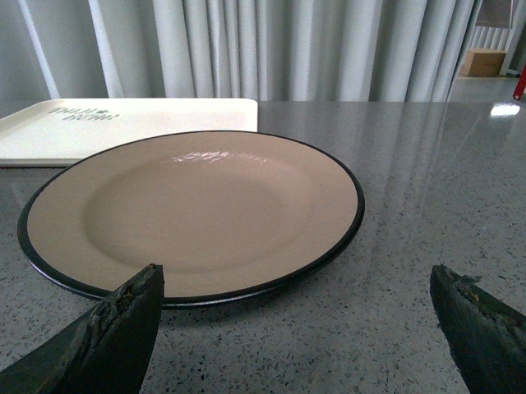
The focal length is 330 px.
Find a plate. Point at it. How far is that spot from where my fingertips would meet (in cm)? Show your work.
Where the fingertips would meet: pixel (288, 274), depth ~ 10.0 cm
Plate: pixel (197, 205), depth ~ 27.6 cm
Ahead = object depth - fingertip depth = 27.6 - 10.0 = 17.6 cm
Right of the fingertips ~ -6.3 cm
Down from the fingertips ~ -1.9 cm
Total distance = sqrt(ahead**2 + right**2 + down**2) = sqrt(17.6**2 + (-6.3)**2 + (-1.9)**2) = 18.8 cm
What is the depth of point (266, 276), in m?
0.162
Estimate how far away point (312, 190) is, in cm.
25.4
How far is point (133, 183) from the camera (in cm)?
28.4
